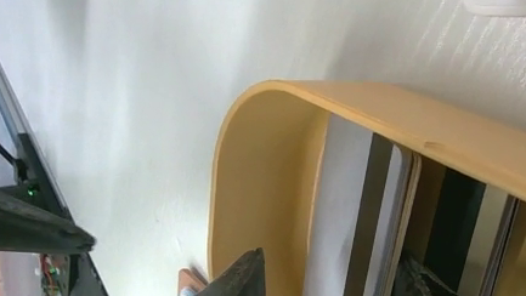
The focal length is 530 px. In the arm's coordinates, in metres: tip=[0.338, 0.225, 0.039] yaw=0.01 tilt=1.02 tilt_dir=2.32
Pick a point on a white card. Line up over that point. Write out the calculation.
White card: pixel (352, 261)
Spot straight below the gripper: (340, 255)
Error right in the image: about 0.006 m
Error up in the image: about 0.000 m
Image right, in the arm's axes = (cos(yaw), sin(yaw)) = (cos(0.01), sin(0.01)) = (1.000, 0.010)
Image up, in the arm's axes = (-sin(yaw), cos(yaw)) = (-0.010, 1.000)
Move = error right * image right + error up * image up = 0.006 * (1.000, 0.010) + 0.000 * (-0.010, 1.000) = (0.006, 0.000) m
Goal = tip + move = (0.338, 0.225) + (0.006, 0.000) = (0.344, 0.225) m
Distance to move = sqrt(0.006^2 + 0.000^2) = 0.006 m
Lined up already (within 0.02 m)? 0.006 < 0.02, so yes
